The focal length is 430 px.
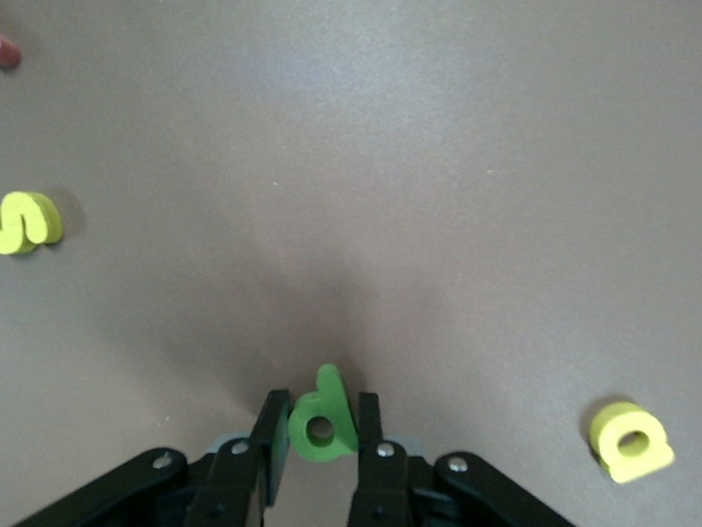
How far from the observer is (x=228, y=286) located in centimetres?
15.8

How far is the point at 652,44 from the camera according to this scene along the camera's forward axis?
14.7cm

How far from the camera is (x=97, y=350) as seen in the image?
0.531ft

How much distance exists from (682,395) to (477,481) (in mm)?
111

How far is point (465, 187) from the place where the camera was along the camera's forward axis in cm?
15.3

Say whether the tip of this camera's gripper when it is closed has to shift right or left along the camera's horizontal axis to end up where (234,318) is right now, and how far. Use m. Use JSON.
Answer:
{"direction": "left", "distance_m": 0.034}

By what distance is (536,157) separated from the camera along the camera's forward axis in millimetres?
152

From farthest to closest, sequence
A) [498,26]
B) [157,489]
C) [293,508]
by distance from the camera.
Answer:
1. [293,508]
2. [498,26]
3. [157,489]

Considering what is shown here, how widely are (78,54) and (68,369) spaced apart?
11.7cm

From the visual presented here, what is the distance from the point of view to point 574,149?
15.1 centimetres

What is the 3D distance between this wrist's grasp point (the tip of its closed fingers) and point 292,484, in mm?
30

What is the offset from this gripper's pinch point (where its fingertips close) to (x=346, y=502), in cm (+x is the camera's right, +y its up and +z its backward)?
(0.8, -3.4, -0.3)

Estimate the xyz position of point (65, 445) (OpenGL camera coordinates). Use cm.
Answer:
(-11.4, -7.1, -16.7)

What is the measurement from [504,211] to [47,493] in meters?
0.21

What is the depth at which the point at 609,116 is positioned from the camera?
0.492ft

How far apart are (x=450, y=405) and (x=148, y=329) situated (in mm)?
119

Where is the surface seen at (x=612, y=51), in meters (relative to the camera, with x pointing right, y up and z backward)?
(0.091, 0.075, -0.148)

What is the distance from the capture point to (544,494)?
165 millimetres

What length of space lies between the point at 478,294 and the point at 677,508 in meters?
0.12

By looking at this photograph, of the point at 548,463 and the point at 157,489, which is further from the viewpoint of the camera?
the point at 548,463

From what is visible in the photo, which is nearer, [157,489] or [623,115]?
[157,489]

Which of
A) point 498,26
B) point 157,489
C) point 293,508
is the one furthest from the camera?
point 293,508

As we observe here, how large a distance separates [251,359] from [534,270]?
11.1 centimetres

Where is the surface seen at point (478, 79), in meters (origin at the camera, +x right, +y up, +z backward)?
(0.044, 0.066, -0.149)

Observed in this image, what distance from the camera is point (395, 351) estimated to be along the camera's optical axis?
160 millimetres

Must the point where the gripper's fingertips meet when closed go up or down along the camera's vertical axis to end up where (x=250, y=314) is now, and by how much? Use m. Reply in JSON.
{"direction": "up", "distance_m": 0.041}

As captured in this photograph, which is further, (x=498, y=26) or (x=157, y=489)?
(x=498, y=26)
